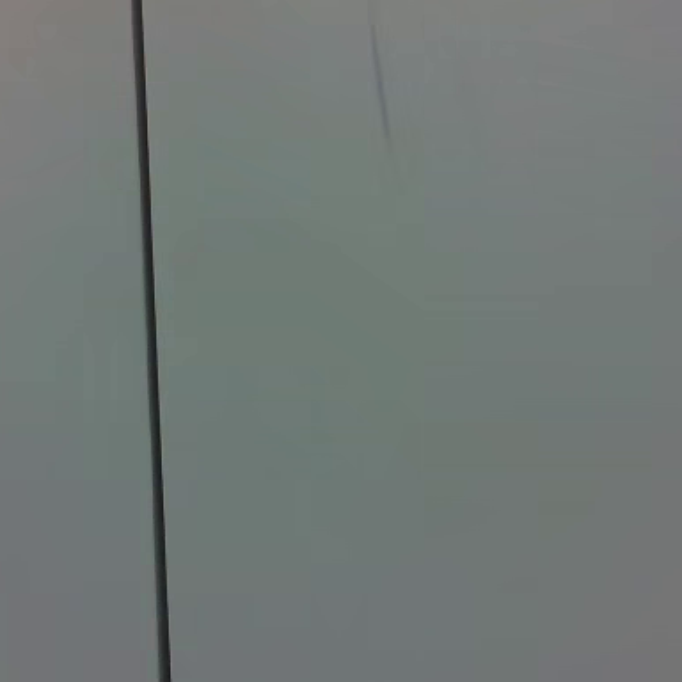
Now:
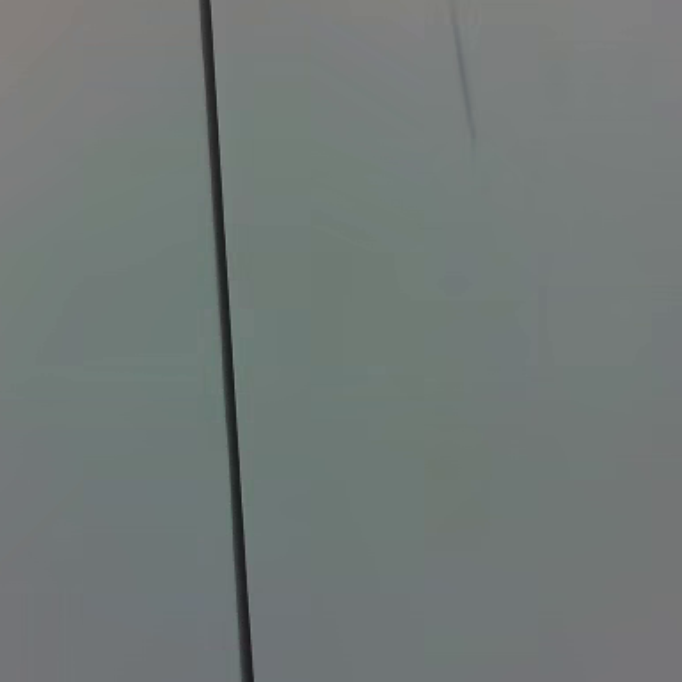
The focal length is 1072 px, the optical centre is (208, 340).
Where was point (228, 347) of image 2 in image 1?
[151, 340]
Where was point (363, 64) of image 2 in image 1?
[287, 71]
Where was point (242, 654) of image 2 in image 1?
[158, 637]
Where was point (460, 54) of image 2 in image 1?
[379, 64]
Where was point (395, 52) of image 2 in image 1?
[317, 60]
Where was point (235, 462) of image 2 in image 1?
[156, 452]
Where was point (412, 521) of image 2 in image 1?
[324, 509]
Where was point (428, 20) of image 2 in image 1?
[350, 30]
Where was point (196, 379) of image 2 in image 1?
[120, 370]
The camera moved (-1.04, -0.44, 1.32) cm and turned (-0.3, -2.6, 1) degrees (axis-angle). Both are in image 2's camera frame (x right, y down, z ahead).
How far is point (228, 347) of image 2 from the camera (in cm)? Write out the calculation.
Same point in image 1: (151, 340)
Lens distortion: small
With the camera's turn undone = (151, 340) rotated by (0.3, 2.6, -1) degrees = (200, 335)
Shift in x = 200 - 228 = -28 px
Pixels from centre = 200 - 208 = -8 px
Depth = (focal length * move right - pixels from centre * move ahead) / shift = (1072 * (-1.04) - (-8) * 1.32) / (-28) = (-1114.88 - (-10.56)) / (-28) = -1104.32 / (-28) = 39.4 cm
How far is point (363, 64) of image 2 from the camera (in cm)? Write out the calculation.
Same point in image 1: (287, 71)
Lens distortion: small
With the camera's turn undone = (287, 71) rotated by (0.3, 2.6, -1) degrees = (331, 62)
Shift in x = 331 - 363 = -32 px
Pixels from centre = 331 - 208 = 123 px
Depth = (focal length * move right - pixels from centre * move ahead) / shift = (1072 * (-1.04) - 123 * 1.32) / (-32) = (-1114.88 - 162.36) / (-32) = -1277.24 / (-32) = 39.9 cm
